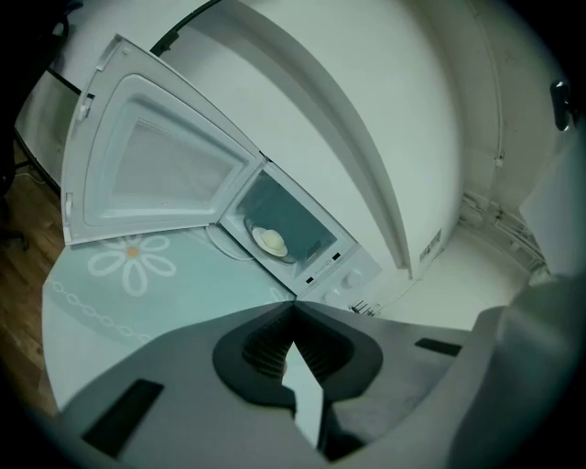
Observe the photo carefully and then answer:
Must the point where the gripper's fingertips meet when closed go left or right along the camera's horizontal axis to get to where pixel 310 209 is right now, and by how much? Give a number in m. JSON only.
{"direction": "right", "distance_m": 0.037}

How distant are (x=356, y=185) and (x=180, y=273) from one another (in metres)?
0.992

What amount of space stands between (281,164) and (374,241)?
3.585ft

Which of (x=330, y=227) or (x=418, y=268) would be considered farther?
(x=418, y=268)

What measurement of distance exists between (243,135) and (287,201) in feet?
1.288

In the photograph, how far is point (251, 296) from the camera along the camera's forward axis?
30.7 centimetres

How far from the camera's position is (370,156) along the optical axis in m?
0.706

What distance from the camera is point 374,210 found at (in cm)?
101.6

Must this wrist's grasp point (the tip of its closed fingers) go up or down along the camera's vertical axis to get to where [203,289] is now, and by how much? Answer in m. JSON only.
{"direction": "down", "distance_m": 0.051}

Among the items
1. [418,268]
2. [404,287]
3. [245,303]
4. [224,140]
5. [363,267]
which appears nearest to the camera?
[224,140]

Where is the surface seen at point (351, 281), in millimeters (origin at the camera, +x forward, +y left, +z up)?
(331, -149, -122)

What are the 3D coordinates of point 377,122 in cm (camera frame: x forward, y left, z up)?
(53.1, -43.7, 58.1)

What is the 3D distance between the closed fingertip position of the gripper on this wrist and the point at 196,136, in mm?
252

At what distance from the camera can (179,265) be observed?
0.219m

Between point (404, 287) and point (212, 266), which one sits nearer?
point (212, 266)

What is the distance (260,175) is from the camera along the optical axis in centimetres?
36.2

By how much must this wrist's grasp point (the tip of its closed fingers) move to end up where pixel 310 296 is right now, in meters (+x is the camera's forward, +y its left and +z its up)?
(0.256, -0.041, -0.120)

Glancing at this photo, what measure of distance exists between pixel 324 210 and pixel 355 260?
0.151m

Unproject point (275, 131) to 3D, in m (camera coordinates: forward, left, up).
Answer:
(0.567, 0.086, 0.492)

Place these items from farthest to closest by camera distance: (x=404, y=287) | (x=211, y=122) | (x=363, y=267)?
(x=404, y=287), (x=363, y=267), (x=211, y=122)

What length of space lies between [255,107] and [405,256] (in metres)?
2.162

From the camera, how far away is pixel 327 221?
34.9cm

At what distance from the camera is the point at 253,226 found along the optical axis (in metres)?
0.478

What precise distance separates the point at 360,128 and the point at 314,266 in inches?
28.63

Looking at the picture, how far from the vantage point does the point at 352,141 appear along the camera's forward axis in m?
0.694

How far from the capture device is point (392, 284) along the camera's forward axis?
1981 mm
